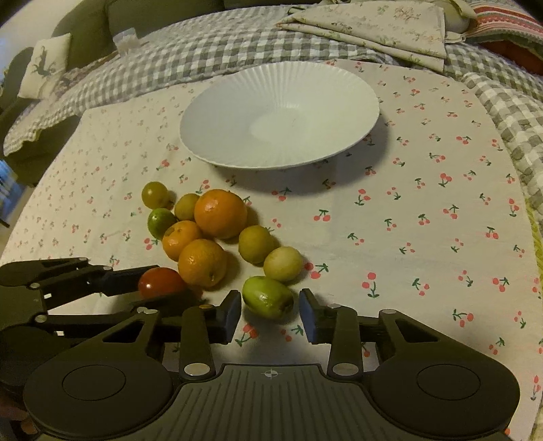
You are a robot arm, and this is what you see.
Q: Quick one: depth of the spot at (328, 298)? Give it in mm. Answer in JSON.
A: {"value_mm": 170}
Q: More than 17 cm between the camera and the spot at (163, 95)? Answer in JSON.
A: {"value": true}
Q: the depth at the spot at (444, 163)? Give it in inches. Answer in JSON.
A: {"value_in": 7.9}
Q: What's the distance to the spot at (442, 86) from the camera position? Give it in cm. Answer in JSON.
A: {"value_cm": 24.9}
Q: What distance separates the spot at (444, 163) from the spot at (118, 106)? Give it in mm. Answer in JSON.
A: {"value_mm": 595}
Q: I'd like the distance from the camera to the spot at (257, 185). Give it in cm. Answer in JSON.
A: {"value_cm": 23.2}
